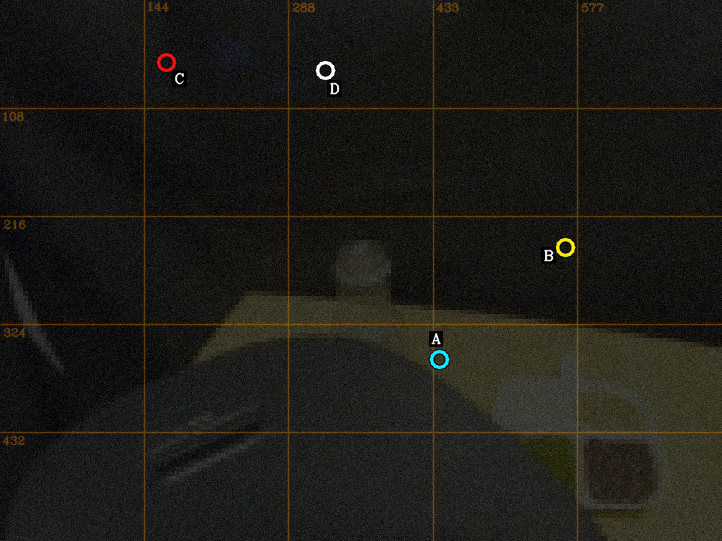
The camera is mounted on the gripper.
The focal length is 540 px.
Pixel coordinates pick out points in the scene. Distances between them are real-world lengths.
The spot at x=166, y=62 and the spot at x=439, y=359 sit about 21.4 inches from each other.
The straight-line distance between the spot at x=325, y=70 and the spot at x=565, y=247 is 14.6 inches.
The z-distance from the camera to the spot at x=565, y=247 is 24.4 inches.
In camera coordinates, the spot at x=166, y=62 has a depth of 23.3 inches.
